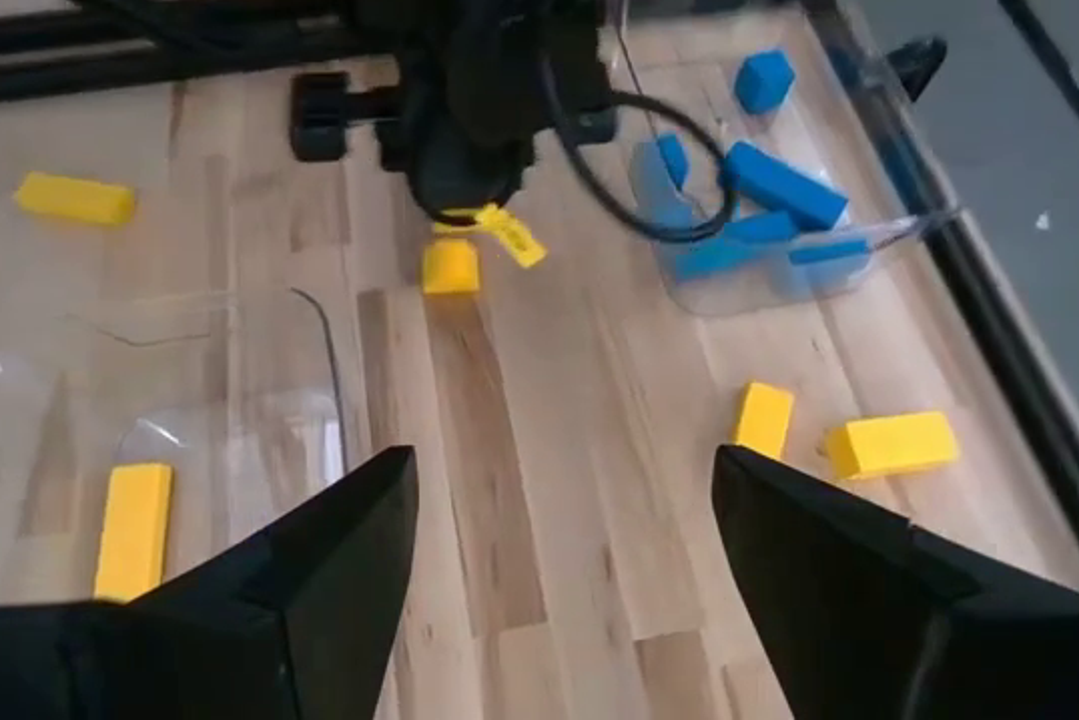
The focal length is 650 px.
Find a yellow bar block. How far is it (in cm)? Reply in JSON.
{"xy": [79, 199], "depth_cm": 45.8}
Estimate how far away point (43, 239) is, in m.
0.461
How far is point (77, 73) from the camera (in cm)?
50.8
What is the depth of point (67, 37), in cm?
51.9
